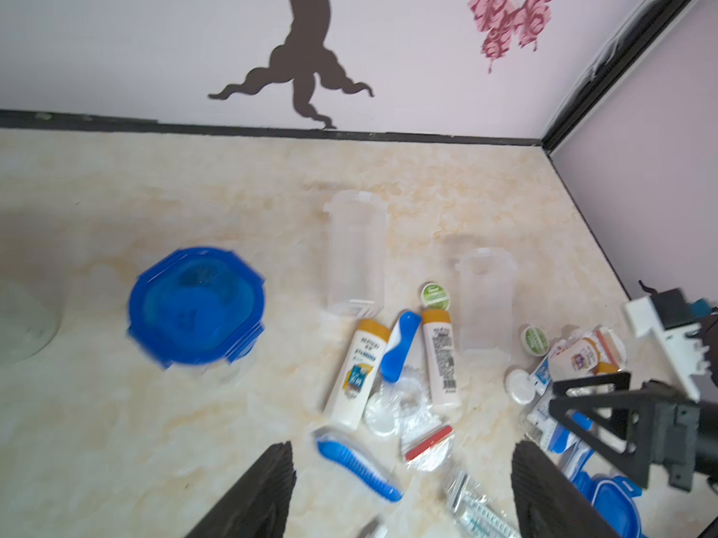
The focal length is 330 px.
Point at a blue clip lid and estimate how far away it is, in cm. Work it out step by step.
Location: (195, 304)
Endpoints: (184, 365), (212, 247)
Size in the image = √((212 - 184)² + (365 - 247)²) = 121 px
Real size ≈ 8.4 cm
Distance from the camera = focal length × real size / size in the image = 330 × 8.4 / 121 = 22.9 cm
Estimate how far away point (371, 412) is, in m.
0.377
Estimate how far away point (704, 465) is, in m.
0.258
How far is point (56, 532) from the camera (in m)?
0.262
